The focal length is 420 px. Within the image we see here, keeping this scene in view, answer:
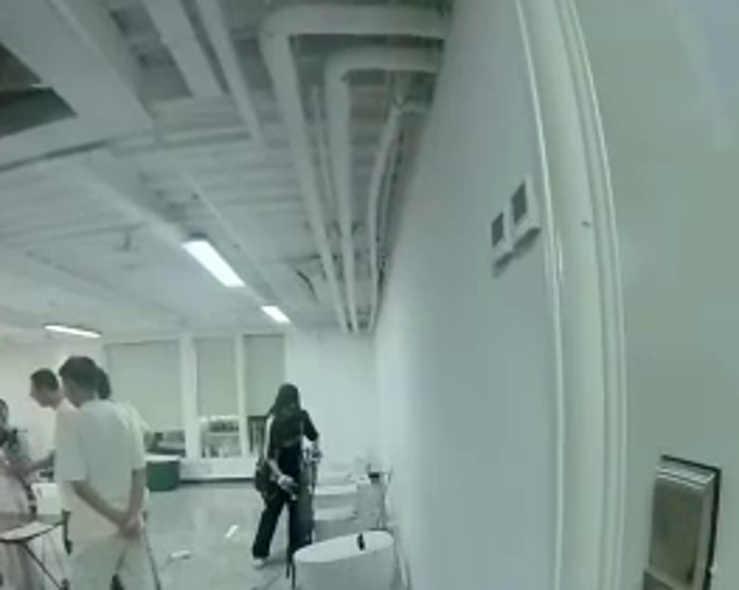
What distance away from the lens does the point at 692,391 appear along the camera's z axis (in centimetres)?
28.8

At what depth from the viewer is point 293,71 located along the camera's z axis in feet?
4.467

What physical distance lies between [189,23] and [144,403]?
4017 millimetres

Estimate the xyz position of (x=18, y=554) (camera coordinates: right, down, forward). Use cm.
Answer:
(-237.8, 155.2, 200.1)

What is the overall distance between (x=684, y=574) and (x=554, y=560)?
0.722 ft

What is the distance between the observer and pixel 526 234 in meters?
0.644

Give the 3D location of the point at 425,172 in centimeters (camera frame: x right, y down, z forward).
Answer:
(21.0, -47.1, 163.6)

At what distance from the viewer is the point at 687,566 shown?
9.54 inches

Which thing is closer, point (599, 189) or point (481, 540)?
point (599, 189)

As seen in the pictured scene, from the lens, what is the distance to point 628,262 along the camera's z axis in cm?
39.4

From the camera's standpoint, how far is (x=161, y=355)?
4.300 m

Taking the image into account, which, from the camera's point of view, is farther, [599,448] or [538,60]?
[538,60]

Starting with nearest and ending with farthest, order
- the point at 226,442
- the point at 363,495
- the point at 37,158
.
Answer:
the point at 37,158
the point at 363,495
the point at 226,442

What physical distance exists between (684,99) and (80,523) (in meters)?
2.406

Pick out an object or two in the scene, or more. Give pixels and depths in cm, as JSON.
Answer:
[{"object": "lock plate", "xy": [678, 552], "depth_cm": 25.5}]

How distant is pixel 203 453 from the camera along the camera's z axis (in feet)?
13.624

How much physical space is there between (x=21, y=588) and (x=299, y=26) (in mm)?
3566

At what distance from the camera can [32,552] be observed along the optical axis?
200.4 centimetres
